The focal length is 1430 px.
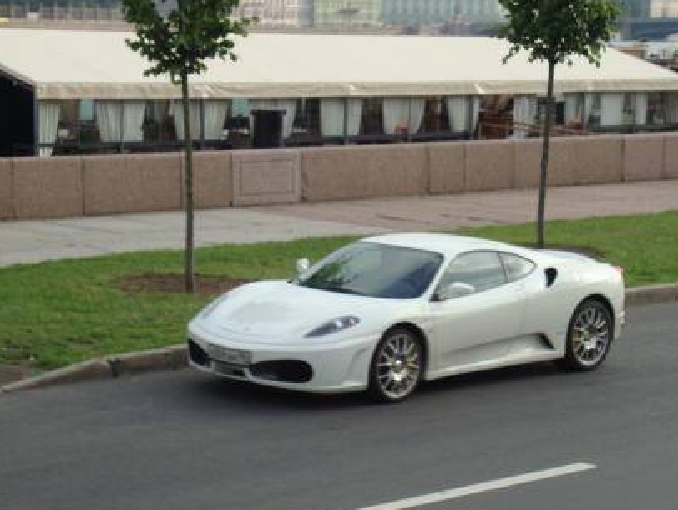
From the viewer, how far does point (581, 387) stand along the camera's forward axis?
12.1 m

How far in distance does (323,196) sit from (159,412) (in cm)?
1590

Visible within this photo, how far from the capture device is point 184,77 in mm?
15972

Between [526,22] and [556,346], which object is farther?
[526,22]

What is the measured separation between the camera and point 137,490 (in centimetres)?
869

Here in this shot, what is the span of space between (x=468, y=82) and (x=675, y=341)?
2204 cm

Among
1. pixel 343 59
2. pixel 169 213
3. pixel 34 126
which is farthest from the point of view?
pixel 343 59

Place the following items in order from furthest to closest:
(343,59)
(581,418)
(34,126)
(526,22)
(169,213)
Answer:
(343,59) > (34,126) > (169,213) > (526,22) > (581,418)

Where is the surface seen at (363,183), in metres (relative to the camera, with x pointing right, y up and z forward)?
(0.46, 1.36, 27.10)

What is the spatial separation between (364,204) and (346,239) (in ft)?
18.7

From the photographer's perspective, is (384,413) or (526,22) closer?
(384,413)

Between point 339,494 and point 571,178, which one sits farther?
point 571,178

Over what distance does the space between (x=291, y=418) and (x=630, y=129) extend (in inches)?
1206

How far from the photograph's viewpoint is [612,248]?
20.2 m

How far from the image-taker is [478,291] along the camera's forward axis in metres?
11.9

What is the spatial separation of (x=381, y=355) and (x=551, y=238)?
1040cm

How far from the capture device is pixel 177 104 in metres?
31.5

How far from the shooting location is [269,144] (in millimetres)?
30708

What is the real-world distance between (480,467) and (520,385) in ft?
9.59

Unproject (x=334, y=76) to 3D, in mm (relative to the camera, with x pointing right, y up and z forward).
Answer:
(-97, 4212, 33822)

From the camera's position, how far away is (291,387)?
10939mm

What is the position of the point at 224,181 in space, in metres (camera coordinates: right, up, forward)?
(-2.01, 1.29, 25.19)

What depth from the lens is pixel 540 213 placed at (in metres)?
19.4
